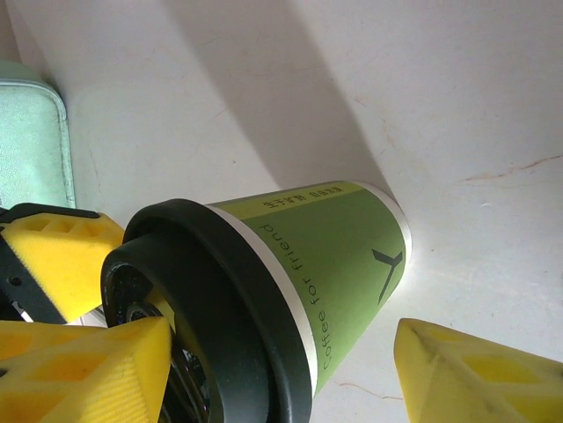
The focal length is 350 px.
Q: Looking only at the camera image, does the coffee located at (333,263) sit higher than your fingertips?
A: Yes
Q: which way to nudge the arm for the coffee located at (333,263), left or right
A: Right
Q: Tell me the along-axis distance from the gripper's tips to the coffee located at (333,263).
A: 22 millimeters
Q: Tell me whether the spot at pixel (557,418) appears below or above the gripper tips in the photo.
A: Below
